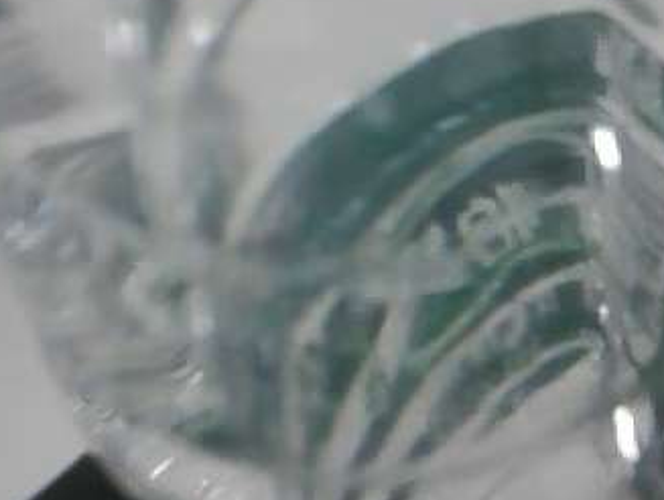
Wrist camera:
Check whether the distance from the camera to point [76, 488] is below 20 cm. Yes
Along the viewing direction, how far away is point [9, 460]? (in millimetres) 289
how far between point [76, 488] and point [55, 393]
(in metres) 0.212
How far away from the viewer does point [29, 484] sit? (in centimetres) 29.7
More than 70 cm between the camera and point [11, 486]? No
